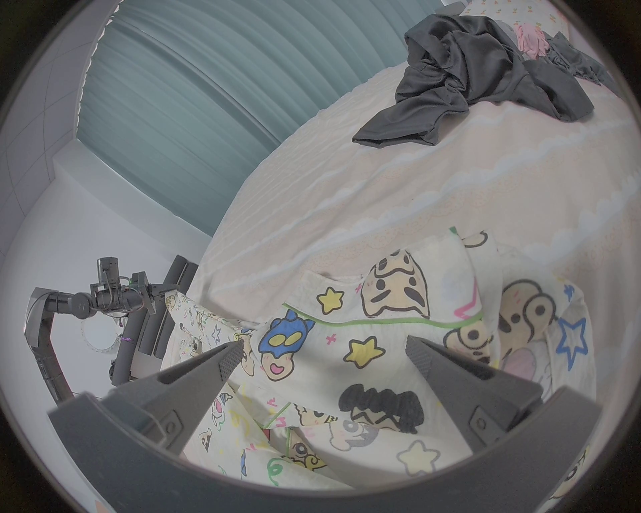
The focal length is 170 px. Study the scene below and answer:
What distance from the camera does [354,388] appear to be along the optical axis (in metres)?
0.08

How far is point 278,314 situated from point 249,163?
1652mm

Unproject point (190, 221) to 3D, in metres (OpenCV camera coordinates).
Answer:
(-1.707, -0.464, 1.928)

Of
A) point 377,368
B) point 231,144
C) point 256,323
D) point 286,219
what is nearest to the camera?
point 377,368

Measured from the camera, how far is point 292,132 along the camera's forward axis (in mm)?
1167

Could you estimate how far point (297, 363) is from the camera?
107 millimetres

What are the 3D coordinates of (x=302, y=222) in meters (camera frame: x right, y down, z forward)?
(-0.026, -0.050, 0.246)

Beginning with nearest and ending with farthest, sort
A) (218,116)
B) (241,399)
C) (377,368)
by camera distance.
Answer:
(377,368) → (241,399) → (218,116)

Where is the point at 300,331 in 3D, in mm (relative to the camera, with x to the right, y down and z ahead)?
(-14, 56, 124)

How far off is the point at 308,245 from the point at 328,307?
0.09 metres

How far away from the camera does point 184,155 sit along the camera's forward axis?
1.23 meters

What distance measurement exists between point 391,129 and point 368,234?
0.15 metres

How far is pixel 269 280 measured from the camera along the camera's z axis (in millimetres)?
228

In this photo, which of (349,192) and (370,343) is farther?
(349,192)

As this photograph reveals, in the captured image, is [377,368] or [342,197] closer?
[377,368]

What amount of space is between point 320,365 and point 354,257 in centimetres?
8.9

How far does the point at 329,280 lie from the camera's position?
0.483 feet

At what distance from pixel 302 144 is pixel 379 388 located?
2.255 ft

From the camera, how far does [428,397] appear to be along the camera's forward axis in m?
0.06

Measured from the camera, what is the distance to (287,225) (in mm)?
276

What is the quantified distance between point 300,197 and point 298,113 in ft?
3.98

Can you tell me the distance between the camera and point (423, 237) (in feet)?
0.37

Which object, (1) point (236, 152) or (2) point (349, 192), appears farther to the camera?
(1) point (236, 152)
